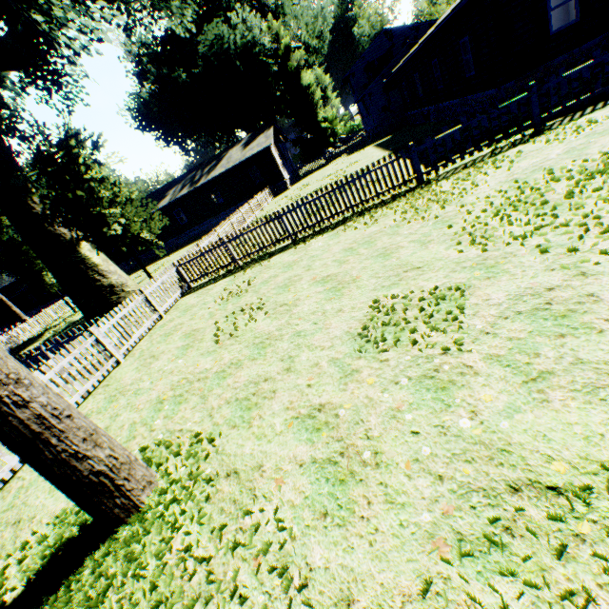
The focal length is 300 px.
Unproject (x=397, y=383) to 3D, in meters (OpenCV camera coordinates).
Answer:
(1.08, 0.92, 3.56)

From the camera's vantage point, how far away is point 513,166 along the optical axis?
766 centimetres

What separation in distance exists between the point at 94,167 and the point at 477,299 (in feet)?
50.8

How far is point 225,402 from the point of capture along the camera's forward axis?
15.8 feet

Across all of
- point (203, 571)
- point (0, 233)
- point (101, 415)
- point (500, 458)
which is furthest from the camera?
point (0, 233)

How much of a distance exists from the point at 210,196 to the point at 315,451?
112 ft

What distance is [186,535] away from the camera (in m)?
3.14

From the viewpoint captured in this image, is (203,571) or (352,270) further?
(352,270)

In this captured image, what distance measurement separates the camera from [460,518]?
2.23 metres

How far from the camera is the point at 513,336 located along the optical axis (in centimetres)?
336

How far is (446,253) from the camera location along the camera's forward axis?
5.55 meters

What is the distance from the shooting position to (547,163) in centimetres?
688

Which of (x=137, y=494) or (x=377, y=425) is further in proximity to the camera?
(x=137, y=494)

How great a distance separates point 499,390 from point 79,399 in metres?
8.89

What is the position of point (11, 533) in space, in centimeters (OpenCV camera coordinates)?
(-435, 340, 453)

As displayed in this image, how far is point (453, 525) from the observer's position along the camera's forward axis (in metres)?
2.21

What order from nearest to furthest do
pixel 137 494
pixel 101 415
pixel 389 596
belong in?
pixel 389 596 < pixel 137 494 < pixel 101 415

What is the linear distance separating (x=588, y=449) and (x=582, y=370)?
31.1 inches

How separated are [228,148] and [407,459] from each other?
3814 centimetres

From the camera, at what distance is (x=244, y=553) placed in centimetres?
273

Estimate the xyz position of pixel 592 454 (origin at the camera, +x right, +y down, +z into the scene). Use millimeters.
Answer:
(2066, 1076, 2186)

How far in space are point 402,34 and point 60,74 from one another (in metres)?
37.6

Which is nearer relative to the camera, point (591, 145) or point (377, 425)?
point (377, 425)
